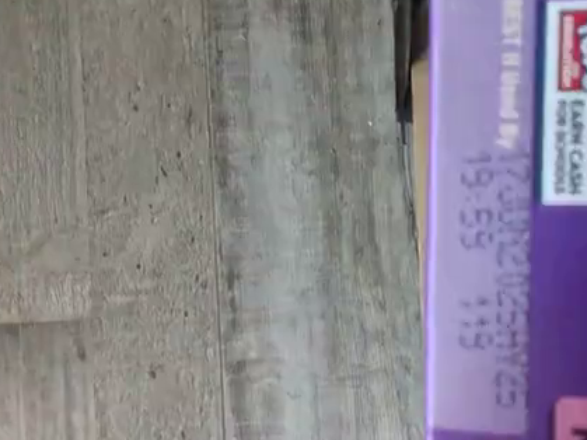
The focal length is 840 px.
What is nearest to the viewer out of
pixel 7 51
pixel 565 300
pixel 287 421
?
pixel 565 300

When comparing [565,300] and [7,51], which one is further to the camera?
[7,51]

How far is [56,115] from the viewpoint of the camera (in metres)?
0.40

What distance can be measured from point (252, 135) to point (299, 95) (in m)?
0.03

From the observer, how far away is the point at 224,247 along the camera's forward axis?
15.06 inches

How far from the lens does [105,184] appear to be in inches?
15.36

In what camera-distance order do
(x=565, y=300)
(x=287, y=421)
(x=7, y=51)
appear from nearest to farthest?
(x=565, y=300) → (x=287, y=421) → (x=7, y=51)

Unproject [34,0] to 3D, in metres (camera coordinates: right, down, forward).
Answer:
(-0.116, -0.099, 0.400)

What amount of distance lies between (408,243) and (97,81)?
15.8 cm

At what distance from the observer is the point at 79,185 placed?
1.284 feet

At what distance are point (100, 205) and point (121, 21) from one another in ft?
0.27

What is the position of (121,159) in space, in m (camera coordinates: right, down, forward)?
(-0.077, -0.027, 0.390)

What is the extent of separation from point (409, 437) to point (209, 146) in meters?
0.16

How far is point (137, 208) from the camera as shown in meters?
0.39

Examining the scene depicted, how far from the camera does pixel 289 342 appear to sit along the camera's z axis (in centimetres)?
37.6

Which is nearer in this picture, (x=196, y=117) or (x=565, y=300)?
(x=565, y=300)

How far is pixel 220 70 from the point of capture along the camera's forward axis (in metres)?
0.39

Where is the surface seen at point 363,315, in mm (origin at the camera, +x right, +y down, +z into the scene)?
(31, 43, 374)

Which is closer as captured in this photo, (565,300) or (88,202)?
(565,300)

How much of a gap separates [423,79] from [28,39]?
0.19m

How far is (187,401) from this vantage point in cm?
37.9

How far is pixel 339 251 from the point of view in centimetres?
37.7

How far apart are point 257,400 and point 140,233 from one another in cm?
9.1
